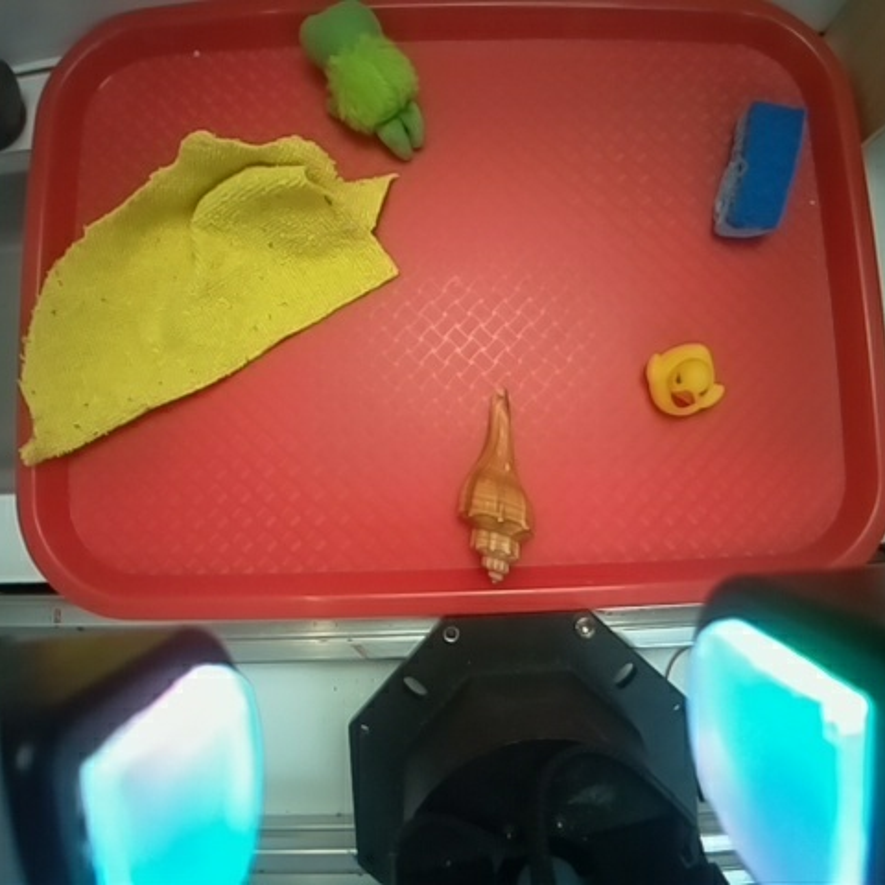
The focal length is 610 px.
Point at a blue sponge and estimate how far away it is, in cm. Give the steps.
Pixel: (760, 166)
Edges: (741, 238), (779, 103)
Apparent size = √((779 - 741)² + (238 - 103)²) = 140 px
Real size ≈ 6.9 cm
Depth = focal length · real size / apparent size = 610 · 6.9 / 140 = 30.1 cm
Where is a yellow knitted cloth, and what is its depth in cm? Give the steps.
Pixel: (177, 284)
Edges: (20, 367), (340, 177)
Apparent size = √((340 - 20)² + (367 - 177)²) = 372 px
Real size ≈ 18.7 cm
Depth = focal length · real size / apparent size = 610 · 18.7 / 372 = 30.7 cm
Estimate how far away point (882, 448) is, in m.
0.295
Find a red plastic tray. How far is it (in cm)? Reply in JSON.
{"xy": [655, 242], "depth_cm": 31.4}
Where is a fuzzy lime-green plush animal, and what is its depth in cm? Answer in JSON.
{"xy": [362, 70], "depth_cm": 28.9}
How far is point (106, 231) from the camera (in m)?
0.294
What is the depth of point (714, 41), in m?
0.319
